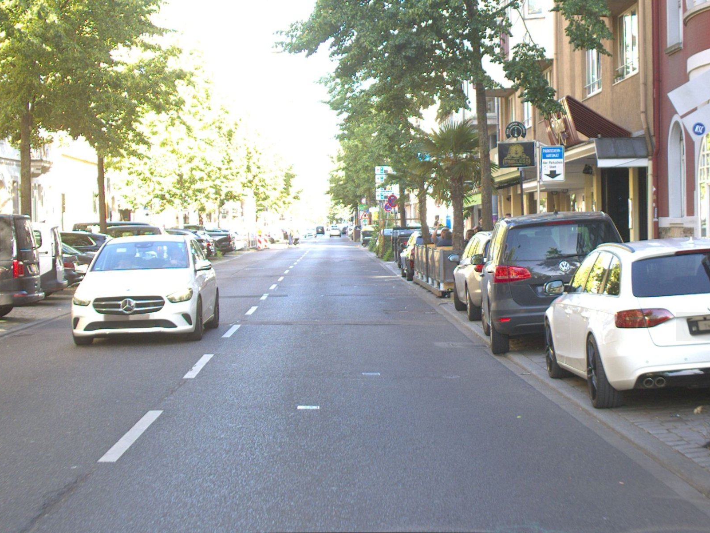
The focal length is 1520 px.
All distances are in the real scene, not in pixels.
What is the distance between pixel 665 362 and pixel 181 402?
434cm

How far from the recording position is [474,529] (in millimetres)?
7901

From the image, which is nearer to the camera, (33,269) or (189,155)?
(33,269)

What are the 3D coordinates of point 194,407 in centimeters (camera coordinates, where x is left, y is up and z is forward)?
(140, -122, 1331)

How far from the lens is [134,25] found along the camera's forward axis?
121ft

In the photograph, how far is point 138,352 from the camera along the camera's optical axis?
19.7 metres

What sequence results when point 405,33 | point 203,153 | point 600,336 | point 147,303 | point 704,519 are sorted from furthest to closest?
point 203,153
point 405,33
point 147,303
point 600,336
point 704,519

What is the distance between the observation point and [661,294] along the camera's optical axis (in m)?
12.3

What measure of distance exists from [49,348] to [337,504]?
13.1m

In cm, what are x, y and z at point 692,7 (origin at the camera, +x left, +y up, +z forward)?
(-700, 532, 3143)

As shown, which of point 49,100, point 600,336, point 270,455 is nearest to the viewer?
point 270,455

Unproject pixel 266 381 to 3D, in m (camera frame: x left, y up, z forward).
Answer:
(0.91, -1.17, 15.54)

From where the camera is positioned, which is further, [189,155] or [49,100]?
[189,155]

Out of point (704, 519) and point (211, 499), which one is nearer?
point (704, 519)

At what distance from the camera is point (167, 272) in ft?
72.3

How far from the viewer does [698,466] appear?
9855 millimetres

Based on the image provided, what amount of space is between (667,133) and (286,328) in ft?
41.5

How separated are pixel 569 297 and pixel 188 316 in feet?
25.1

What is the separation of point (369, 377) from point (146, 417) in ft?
13.6

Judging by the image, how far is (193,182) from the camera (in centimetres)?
7948

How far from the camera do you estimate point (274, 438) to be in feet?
36.8

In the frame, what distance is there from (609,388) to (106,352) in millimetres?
8677

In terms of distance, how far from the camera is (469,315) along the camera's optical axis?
87.4ft
